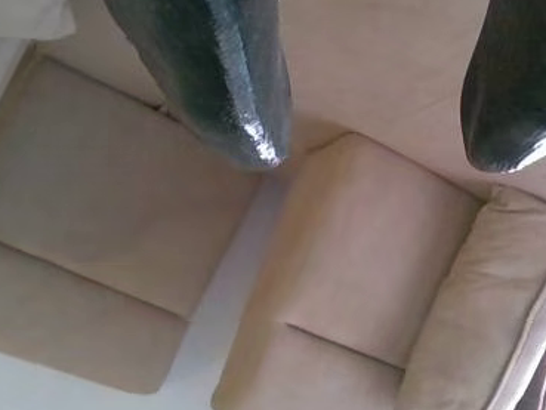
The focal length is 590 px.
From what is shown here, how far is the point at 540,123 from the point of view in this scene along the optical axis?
7.6 centimetres

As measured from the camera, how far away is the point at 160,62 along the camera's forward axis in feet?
0.227

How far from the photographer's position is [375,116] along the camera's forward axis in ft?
3.375

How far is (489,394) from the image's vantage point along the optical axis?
112.2 centimetres

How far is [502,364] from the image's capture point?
1.115 meters

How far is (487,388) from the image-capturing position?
1120 mm

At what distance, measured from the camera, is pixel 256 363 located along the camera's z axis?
1.095 metres

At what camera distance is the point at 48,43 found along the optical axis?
1.213 m
